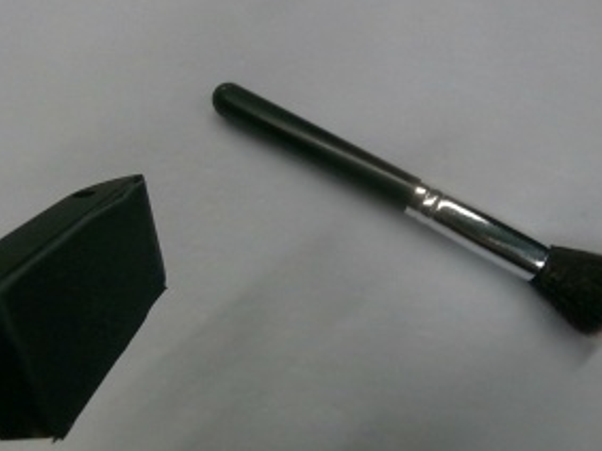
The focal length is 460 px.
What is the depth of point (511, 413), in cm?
14.5
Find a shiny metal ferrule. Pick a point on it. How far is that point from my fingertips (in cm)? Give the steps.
Where the fingertips would meet: at (382, 216), depth ~ 10.8 cm
Shiny metal ferrule: at (454, 220), depth ~ 14.7 cm
Ahead = object depth - fingertip depth = 14.7 - 10.8 = 3.9 cm
Right of the fingertips ~ 2.5 cm
Down from the fingertips ~ -0.1 cm
Straight-line distance = sqrt(ahead**2 + right**2 + down**2) = sqrt(3.9**2 + 2.5**2 + (-0.1)**2) = 4.6 cm
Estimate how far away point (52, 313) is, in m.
0.06
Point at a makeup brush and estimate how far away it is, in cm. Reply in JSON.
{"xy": [566, 273], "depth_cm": 14.4}
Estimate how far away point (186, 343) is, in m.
0.14
